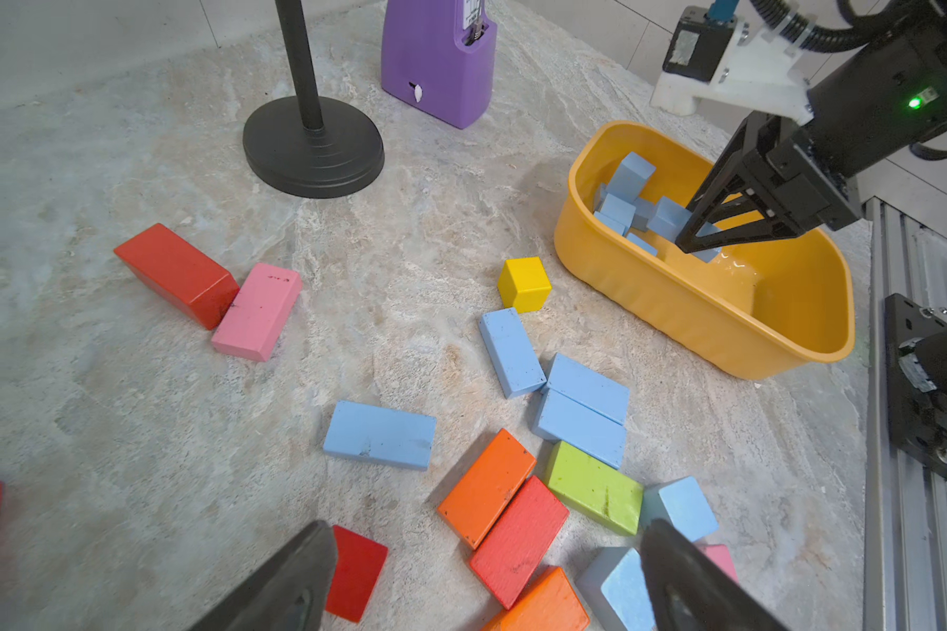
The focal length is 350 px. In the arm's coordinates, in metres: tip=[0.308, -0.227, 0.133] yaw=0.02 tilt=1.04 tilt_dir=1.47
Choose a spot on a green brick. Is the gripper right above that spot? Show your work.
Green brick: at (594, 487)
Spot straight below the gripper: (448, 547)
Offset right in the image ≈ 0.085 m
Offset up in the image ≈ 0.029 m
Image right, in the arm's axes = (cos(yaw), sin(yaw)) = (cos(0.02), sin(0.02)) = (1.000, 0.020)
Image up, in the arm's axes = (-sin(yaw), cos(yaw)) = (-0.020, 1.000)
Move = offset right * image right + offset up * image up = 0.085 * (1.000, 0.020) + 0.029 * (-0.020, 1.000) = (0.084, 0.031) m
Goal = tip + move = (0.308, -0.227) + (0.084, 0.031) = (0.392, -0.196) m
Distance to move = sqrt(0.084^2 + 0.031^2) = 0.090 m
Lined up (within 0.02 m)? 0.090 >= 0.02, so no
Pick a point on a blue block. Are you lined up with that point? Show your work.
Blue block: at (373, 435)
Spot straight below the gripper: (448, 547)
Offset right in the image ≈ -0.047 m
Offset up in the image ≈ 0.051 m
Image right, in the arm's axes = (cos(yaw), sin(yaw)) = (cos(0.02), sin(0.02)) = (1.000, 0.020)
Image up, in the arm's axes = (-sin(yaw), cos(yaw)) = (-0.020, 1.000)
Move = offset right * image right + offset up * image up = -0.047 * (1.000, 0.020) + 0.051 * (-0.020, 1.000) = (-0.048, 0.050) m
Goal = tip + move = (0.308, -0.227) + (-0.048, 0.050) = (0.260, -0.177) m
Distance to move = sqrt((-0.048)^2 + 0.050^2) = 0.069 m
Lined up (within 0.02 m)? 0.069 >= 0.02, so no
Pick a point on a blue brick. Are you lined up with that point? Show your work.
Blue brick: at (675, 502)
Spot straight below the gripper: (448, 547)
Offset right in the image ≈ 0.127 m
Offset up in the image ≈ 0.020 m
Image right, in the arm's axes = (cos(yaw), sin(yaw)) = (cos(0.02), sin(0.02)) = (1.000, 0.020)
Image up, in the arm's axes = (-sin(yaw), cos(yaw)) = (-0.020, 1.000)
Move = offset right * image right + offset up * image up = 0.127 * (1.000, 0.020) + 0.020 * (-0.020, 1.000) = (0.127, 0.023) m
Goal = tip + move = (0.308, -0.227) + (0.127, 0.023) = (0.435, -0.204) m
Distance to move = sqrt(0.127^2 + 0.023^2) = 0.129 m
Lined up (within 0.02 m)? 0.129 >= 0.02, so no
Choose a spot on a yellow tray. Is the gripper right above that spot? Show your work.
Yellow tray: at (794, 318)
Spot straight below the gripper: (448, 547)
Offset right in the image ≈ 0.281 m
Offset up in the image ≈ 0.157 m
Image right, in the arm's axes = (cos(yaw), sin(yaw)) = (cos(0.02), sin(0.02)) = (1.000, 0.020)
Image up, in the arm's axes = (-sin(yaw), cos(yaw)) = (-0.020, 1.000)
Move = offset right * image right + offset up * image up = 0.281 * (1.000, 0.020) + 0.157 * (-0.020, 1.000) = (0.278, 0.163) m
Goal = tip + move = (0.308, -0.227) + (0.278, 0.163) = (0.586, -0.064) m
Distance to move = sqrt(0.278^2 + 0.163^2) = 0.322 m
Lined up (within 0.02 m)? 0.322 >= 0.02, so no
